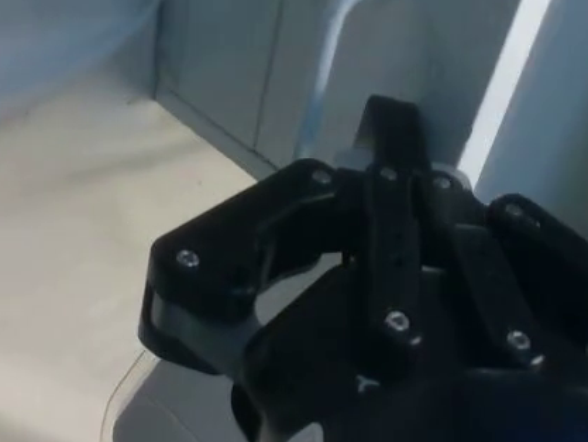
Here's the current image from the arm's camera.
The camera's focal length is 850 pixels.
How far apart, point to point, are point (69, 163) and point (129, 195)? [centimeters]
Roughly 6.7 centimeters.
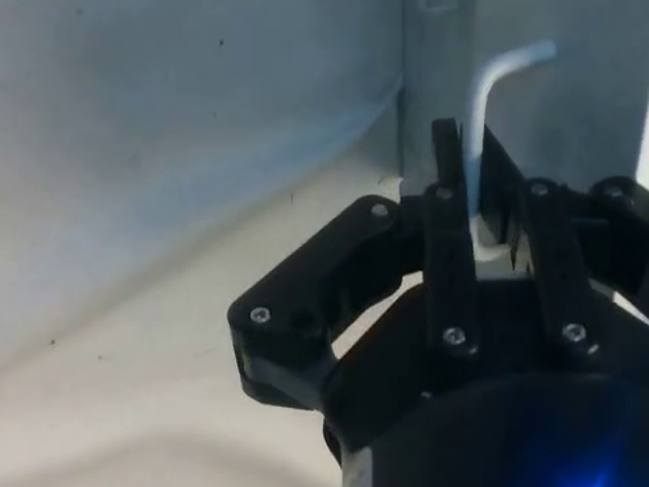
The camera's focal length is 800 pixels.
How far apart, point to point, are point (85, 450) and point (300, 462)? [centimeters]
Roughly 19.9 centimeters.
